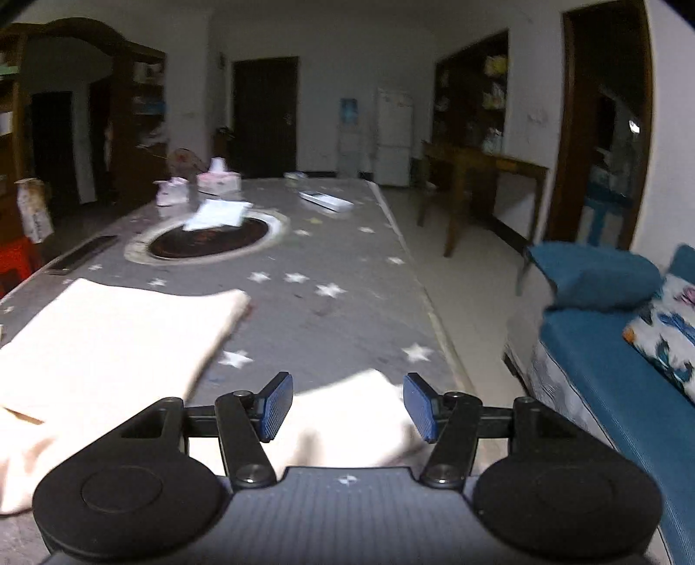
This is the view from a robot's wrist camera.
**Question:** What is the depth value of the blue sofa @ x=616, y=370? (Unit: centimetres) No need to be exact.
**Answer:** 66cm

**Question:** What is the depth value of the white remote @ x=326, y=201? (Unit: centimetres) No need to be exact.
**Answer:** 69cm

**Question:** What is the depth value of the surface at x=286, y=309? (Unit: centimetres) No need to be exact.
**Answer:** 33cm

